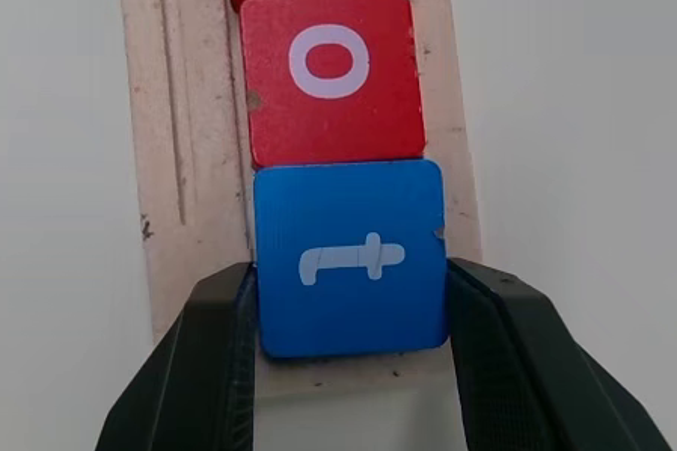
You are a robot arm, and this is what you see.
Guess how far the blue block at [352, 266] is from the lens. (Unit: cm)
9.5 cm
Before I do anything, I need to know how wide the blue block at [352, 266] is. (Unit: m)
0.030 m
